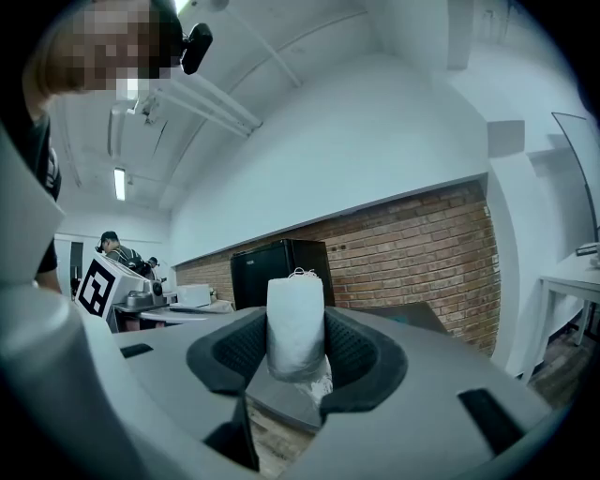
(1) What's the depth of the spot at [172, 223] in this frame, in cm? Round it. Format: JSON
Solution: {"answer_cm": 293}
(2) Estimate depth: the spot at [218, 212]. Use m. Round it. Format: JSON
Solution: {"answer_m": 1.64}
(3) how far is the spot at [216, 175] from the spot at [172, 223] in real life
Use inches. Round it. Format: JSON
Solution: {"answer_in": 93}
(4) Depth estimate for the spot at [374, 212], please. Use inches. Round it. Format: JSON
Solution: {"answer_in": 35}
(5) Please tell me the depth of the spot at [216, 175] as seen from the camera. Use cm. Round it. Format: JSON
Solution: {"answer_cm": 181}
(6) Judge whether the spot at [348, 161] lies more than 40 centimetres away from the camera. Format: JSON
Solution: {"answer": true}
